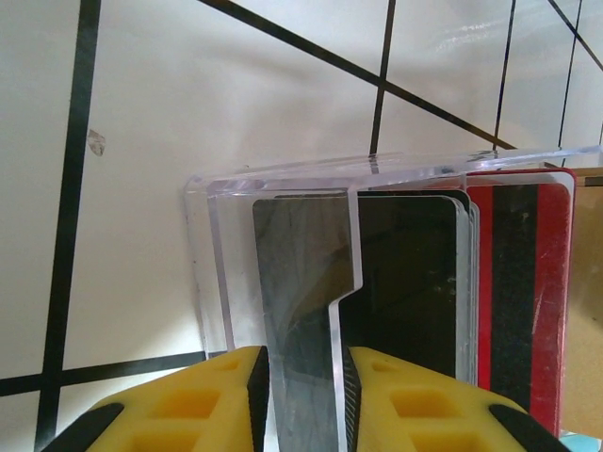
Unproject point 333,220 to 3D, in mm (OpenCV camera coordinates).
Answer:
(8, -2, 89)

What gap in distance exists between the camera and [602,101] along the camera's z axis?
0.322 m

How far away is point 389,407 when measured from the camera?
0.205 ft

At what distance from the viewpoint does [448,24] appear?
0.168m

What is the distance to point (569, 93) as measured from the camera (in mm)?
271

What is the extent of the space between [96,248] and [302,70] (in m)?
0.081

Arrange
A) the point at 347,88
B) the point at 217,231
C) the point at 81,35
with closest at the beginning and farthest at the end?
the point at 81,35 → the point at 217,231 → the point at 347,88

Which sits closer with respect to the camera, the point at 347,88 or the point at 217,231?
the point at 217,231

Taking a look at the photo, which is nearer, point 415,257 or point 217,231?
point 415,257

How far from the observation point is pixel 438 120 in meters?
0.171

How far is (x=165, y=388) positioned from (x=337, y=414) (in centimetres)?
4.6

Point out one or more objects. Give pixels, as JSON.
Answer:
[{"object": "clear rack", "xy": [219, 272]}]

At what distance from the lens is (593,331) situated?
0.120 m

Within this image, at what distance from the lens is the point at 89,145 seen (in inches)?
3.36

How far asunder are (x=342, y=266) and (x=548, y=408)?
7.5 centimetres

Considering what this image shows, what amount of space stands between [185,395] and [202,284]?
40 millimetres

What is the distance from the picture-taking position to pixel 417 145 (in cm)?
16.3

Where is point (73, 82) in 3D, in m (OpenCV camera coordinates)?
(-0.050, -0.033, 0.082)
